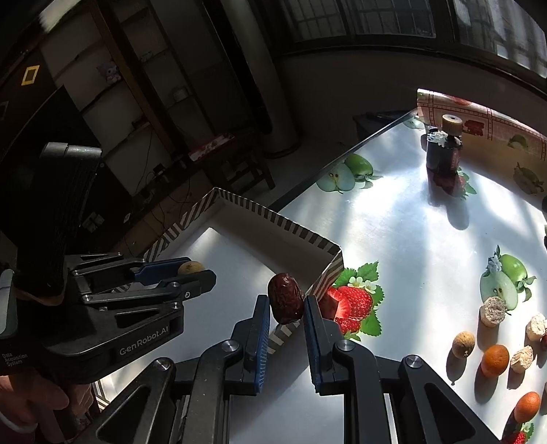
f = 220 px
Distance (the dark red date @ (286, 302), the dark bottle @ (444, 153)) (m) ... 0.309
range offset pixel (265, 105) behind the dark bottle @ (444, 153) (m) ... 1.367
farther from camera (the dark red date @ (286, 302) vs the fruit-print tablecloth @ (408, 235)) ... fruit-print tablecloth
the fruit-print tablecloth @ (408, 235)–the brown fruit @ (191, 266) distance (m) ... 0.235
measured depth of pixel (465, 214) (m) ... 0.216
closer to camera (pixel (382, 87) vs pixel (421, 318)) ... pixel (421, 318)
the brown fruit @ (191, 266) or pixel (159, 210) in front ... brown fruit @ (191, 266)
